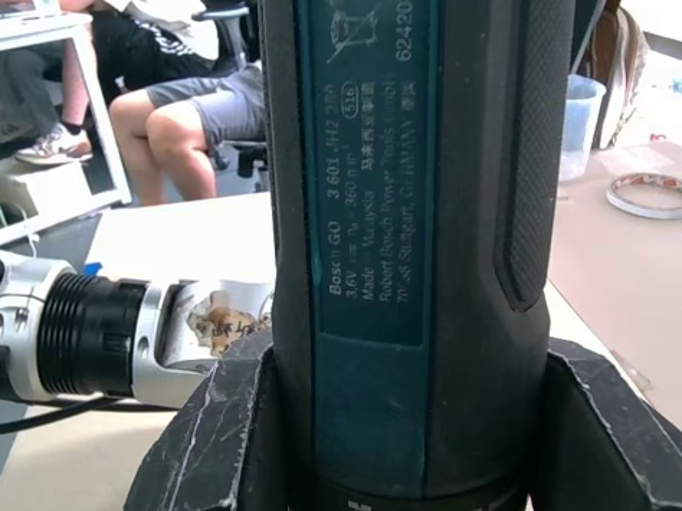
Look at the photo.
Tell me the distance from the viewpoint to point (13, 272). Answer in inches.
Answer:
About 10.5 in from the camera.
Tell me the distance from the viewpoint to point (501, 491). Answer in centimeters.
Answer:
Close to 7.4 cm.
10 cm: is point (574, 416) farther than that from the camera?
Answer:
no
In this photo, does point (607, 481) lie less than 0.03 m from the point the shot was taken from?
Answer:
no
